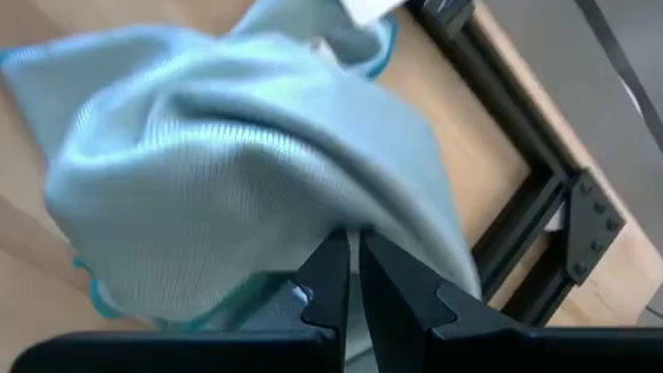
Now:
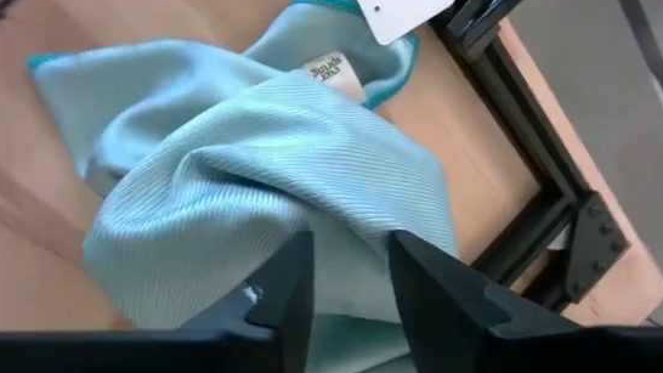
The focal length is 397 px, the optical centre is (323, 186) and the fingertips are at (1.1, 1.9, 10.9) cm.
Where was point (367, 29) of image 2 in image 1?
[343, 13]
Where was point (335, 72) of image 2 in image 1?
[316, 52]
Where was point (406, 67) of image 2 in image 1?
[385, 48]
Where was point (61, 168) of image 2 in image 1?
[37, 173]
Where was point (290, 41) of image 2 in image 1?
[269, 25]
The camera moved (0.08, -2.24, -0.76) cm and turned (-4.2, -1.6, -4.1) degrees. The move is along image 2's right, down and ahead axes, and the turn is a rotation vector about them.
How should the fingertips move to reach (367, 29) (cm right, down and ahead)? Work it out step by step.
Same point in image 1: (343, 13)
Lens distortion: small
With the camera's turn undone = (343, 13) rotated by (4.2, 1.6, 4.1) degrees = (369, -21)
Disparity in y = -21 - 29 = -50 px
Pixels from centre = -21 - 186 = -207 px
Depth = (focal length · move down - pixels from centre · move ahead) / disparity = (397 · (-2.24) - (-207) · (-0.76)) / (-50) = (-889.28 - 157.32) / (-50) = -1046.6 / (-50) = 20.9 cm
Right of the camera = (x - centre x) · depth / focal length = (367 - 323) · 20.9 / 397 = 2.3 cm
Down from the camera = (y - centre y) · depth / focal length = (29 - 186) · 20.9 / 397 = -8.3 cm
From the fingertips = (right, down, depth) - fingertips = (2.3, -8.3, 20.9) - (1.1, 1.9, 10.9) = (1.2, -10.2, 10.0) cm
Between the fingers? no
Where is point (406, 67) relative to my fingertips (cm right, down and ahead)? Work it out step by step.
Same point in image 1: (385, 48)
Lens distortion: small
With the camera's turn undone = (385, 48) rotated by (4.2, 1.6, 4.1) degrees = (409, 19)
Disparity in y = 19 - 67 = -48 px
Pixels from centre = 19 - 186 = -167 px
Depth = (focal length · move down - pixels from centre · move ahead) / disparity = (397 · (-2.24) - (-167) · (-0.76)) / (-48) = (-889.28 - 126.92) / (-48) = -1016.2 / (-48) = 21.2 cm
Right of the camera = (x - centre x) · depth / focal length = (406 - 323) · 21.2 / 397 = 4.4 cm
Down from the camera = (y - centre y) · depth / focal length = (67 - 186) · 21.2 / 397 = -6.4 cm
From the fingertips = (right, down, depth) - fingertips = (4.4, -6.4, 21.2) - (1.1, 1.9, 10.9) = (3.3, -8.3, 10.3) cm
Between the fingers? no
